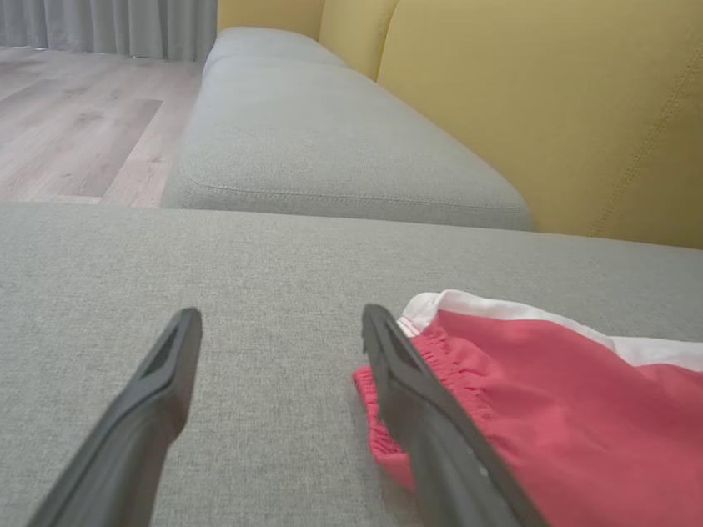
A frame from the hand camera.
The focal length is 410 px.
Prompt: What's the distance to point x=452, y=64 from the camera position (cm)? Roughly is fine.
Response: 103 cm

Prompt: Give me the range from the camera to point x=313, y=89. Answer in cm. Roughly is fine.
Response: 95 cm

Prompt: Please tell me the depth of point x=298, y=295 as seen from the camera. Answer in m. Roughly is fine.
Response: 0.28 m

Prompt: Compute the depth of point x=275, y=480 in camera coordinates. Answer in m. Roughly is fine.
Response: 0.17 m

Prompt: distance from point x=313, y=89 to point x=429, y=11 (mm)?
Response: 463 mm

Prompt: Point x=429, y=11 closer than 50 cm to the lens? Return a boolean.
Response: false

